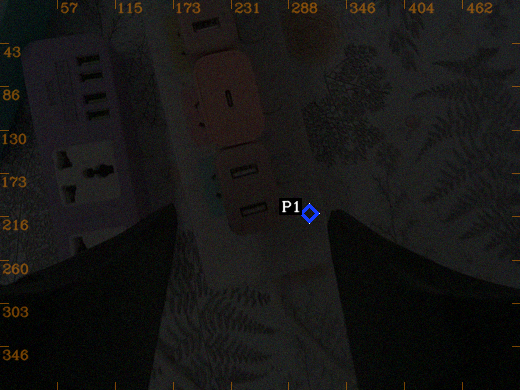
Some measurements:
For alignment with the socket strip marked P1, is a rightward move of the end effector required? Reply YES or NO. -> YES.
